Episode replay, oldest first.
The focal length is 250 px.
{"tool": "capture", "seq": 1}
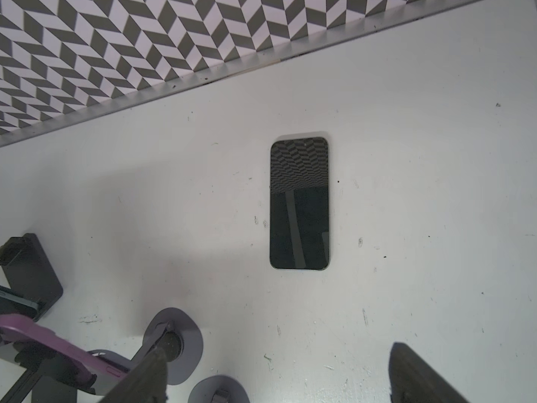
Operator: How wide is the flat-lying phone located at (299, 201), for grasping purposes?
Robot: Approx. 6.9 cm.
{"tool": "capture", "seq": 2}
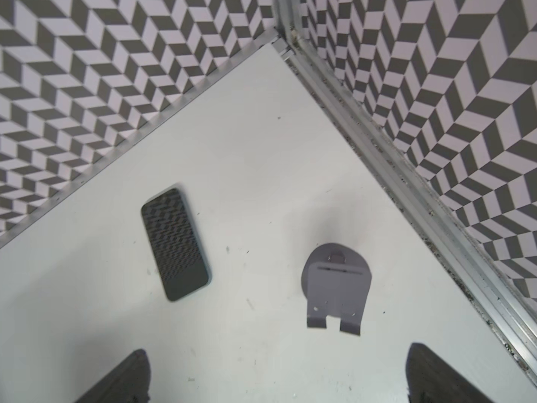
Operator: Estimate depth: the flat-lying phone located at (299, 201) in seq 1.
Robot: Approx. 29.6 cm.
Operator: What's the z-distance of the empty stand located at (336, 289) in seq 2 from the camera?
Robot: Approx. 24.1 cm.
